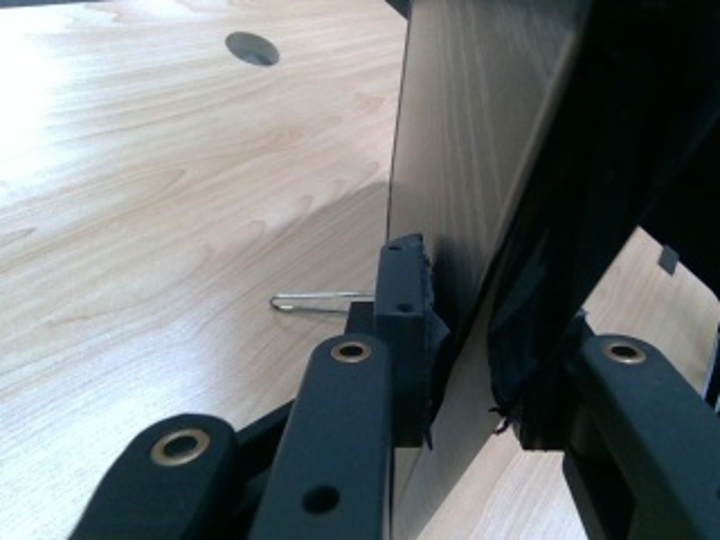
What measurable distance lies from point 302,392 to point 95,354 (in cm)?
23.6

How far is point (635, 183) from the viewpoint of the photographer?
0.162 feet

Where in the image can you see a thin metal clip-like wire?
(318, 300)

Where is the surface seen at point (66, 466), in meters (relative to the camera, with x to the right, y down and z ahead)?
(-0.132, 0.089, 0.233)

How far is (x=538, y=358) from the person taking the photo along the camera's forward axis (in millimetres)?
71

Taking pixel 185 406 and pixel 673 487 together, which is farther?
pixel 185 406

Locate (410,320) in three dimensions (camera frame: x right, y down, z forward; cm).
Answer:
(0.9, 0.9, 8.3)

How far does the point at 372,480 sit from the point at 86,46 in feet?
1.448

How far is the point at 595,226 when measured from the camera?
5.4 centimetres

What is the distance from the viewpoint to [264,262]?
33.3 cm

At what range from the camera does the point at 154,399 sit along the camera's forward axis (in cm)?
26.1

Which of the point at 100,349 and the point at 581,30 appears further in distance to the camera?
the point at 100,349

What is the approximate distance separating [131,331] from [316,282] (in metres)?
0.115

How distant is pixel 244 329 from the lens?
11.82 inches

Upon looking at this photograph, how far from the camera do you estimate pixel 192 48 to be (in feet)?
1.421

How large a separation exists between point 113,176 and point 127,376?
13.9 centimetres

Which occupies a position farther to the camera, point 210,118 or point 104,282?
point 210,118

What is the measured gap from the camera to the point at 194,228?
1.080ft
